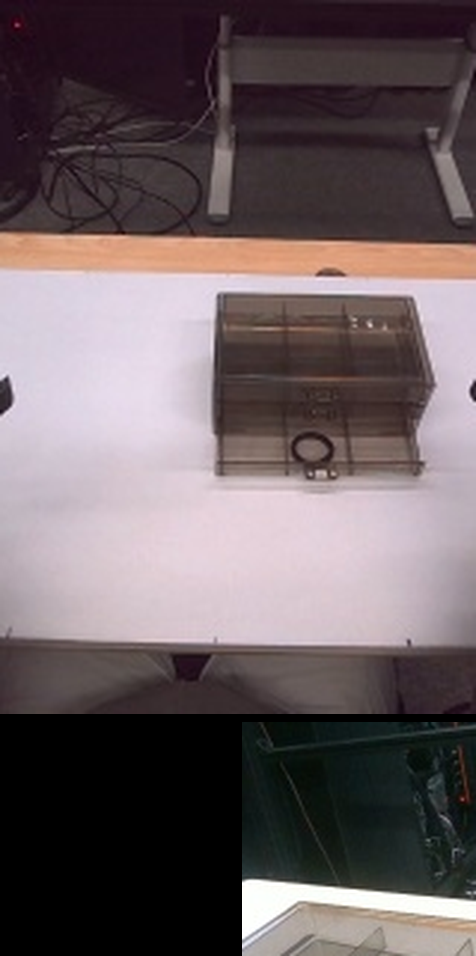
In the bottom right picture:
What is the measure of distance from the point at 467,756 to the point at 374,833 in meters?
0.77

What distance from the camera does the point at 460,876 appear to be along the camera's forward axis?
2.18 meters

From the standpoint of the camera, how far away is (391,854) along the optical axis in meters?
1.89

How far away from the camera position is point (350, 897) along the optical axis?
26.60 inches

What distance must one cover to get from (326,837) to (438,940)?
1.44 metres

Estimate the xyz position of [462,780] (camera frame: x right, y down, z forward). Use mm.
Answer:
(483, -270, 2399)

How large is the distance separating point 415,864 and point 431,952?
1.54 metres

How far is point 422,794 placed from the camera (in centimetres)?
210.0

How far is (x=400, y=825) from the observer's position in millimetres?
1850

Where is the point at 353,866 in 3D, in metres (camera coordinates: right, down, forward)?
(-0.020, 0.102, 1.927)

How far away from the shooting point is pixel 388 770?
179.4cm

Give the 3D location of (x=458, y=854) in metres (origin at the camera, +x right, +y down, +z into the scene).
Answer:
(0.428, 0.067, 2.221)

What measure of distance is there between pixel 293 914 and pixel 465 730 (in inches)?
35.81

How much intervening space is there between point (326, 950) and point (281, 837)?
125.3cm

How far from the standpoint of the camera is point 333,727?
5.943 ft

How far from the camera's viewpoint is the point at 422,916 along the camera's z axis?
0.36 m

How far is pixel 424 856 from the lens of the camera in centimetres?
191.7
